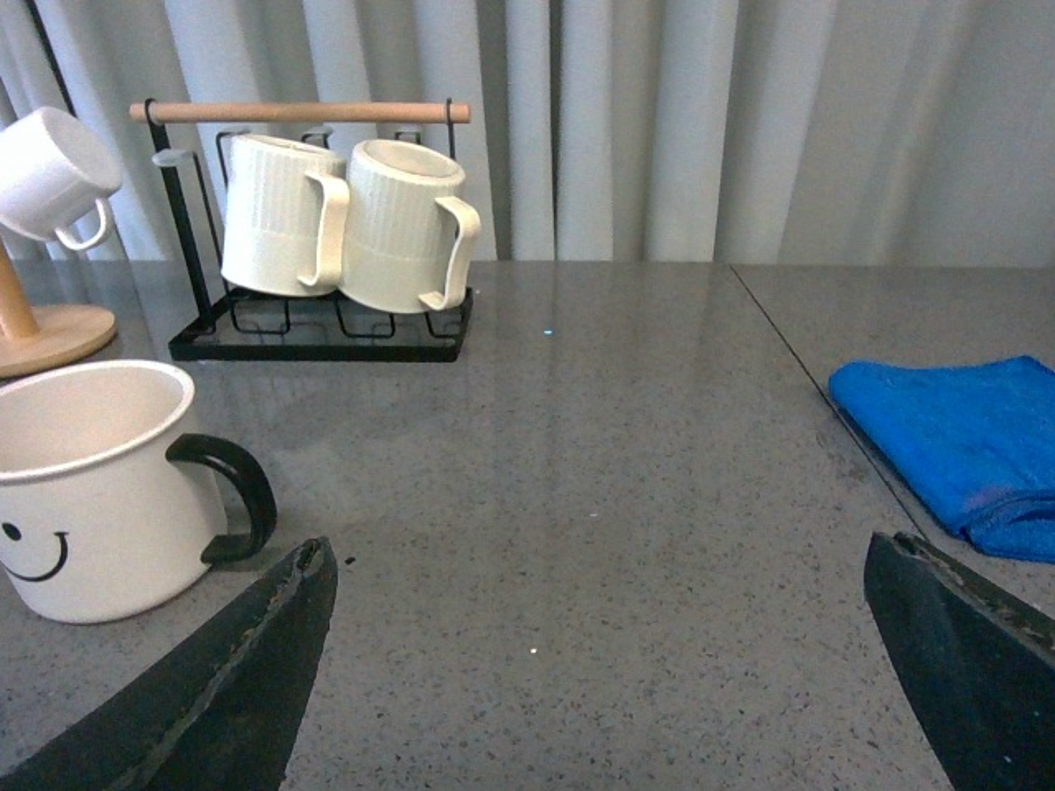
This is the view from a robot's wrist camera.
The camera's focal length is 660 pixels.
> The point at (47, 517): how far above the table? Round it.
0.07 m
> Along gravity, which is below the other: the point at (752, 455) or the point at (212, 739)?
the point at (752, 455)
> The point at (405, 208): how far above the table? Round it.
0.13 m
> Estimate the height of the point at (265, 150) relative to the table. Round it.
0.16 m
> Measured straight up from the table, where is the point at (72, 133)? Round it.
0.16 m
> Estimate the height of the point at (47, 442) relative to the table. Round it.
0.06 m
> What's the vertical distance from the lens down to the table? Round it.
0.23 m
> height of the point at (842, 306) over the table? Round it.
0.00 m
